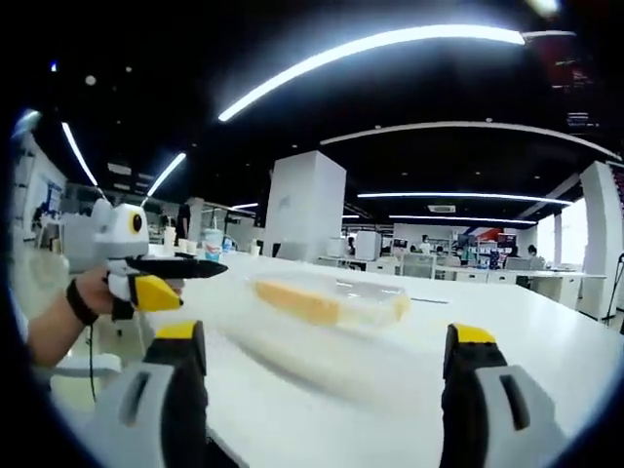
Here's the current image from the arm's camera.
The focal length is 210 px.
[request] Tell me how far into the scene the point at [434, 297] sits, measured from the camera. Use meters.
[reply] 0.56 m
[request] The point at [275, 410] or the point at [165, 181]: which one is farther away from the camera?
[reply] the point at [165, 181]
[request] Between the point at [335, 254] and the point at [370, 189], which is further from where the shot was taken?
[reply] the point at [370, 189]
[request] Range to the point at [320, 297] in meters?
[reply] 0.19 m
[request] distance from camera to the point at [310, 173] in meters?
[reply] 3.50 m
